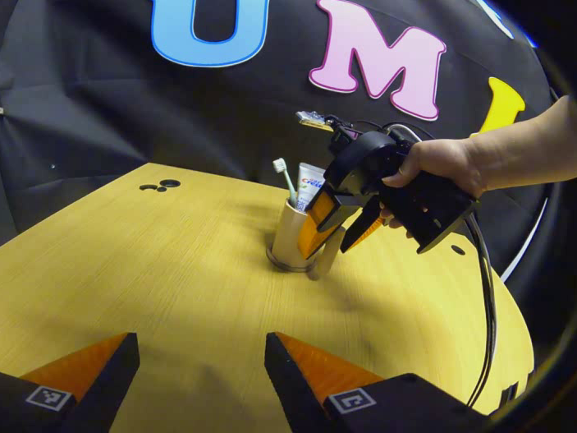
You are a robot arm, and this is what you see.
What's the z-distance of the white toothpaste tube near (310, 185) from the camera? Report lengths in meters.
0.374

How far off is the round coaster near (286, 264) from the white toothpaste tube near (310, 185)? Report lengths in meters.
0.144

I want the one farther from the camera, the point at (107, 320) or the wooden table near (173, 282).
wooden table near (173, 282)

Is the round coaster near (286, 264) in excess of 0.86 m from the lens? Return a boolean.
false

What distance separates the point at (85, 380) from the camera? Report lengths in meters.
0.067

